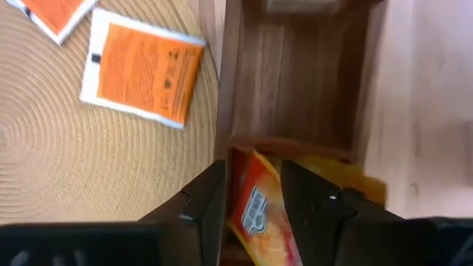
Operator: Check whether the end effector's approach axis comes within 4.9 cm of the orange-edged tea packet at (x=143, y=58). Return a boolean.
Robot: false
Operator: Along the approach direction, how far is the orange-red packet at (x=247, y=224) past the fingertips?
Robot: 0.6 cm
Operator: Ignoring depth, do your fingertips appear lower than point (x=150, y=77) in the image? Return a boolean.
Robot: true
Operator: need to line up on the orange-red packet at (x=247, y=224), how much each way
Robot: 0.4 cm left; 3.5 cm down
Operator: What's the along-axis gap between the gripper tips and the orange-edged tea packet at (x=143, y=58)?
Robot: 8.0 cm
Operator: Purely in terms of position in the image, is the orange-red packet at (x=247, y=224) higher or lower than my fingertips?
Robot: lower
